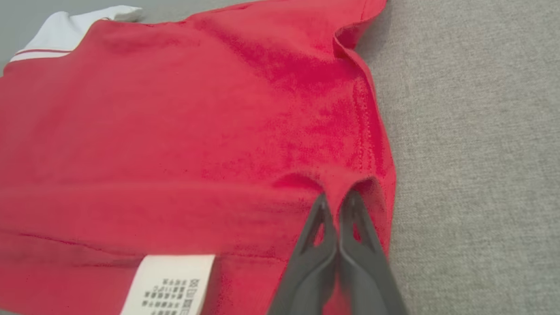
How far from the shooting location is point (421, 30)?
0.681 ft

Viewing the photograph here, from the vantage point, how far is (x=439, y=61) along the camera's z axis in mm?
186

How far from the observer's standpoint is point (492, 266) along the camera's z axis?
0.388 ft

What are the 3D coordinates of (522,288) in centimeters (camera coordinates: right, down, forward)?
(9.0, 4.9, 11.1)

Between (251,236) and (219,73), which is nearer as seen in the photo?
(251,236)

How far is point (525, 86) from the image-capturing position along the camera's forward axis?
0.16m

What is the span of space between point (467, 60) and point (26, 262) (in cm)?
26.6

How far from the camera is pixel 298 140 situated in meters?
0.18

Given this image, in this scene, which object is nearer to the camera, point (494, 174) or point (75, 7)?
point (494, 174)

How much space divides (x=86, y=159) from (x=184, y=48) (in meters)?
0.11

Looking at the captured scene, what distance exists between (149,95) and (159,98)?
12mm

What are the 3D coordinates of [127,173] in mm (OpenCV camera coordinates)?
(-89, 10, 211)

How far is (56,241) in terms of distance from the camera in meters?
0.19

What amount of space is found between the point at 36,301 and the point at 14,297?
0.052 ft

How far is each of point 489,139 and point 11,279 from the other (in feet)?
0.84

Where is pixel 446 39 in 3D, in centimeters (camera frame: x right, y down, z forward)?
(10.1, -7.2, 19.4)

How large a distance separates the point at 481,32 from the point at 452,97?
58 millimetres

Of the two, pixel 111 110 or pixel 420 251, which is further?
pixel 111 110

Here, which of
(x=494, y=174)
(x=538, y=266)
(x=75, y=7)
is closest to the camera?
(x=538, y=266)

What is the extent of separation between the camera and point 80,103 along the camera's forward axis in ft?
0.92

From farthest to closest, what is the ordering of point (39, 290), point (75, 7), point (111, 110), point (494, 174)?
1. point (75, 7)
2. point (111, 110)
3. point (39, 290)
4. point (494, 174)

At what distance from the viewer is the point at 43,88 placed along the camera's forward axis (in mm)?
320

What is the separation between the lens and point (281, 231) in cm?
13.5
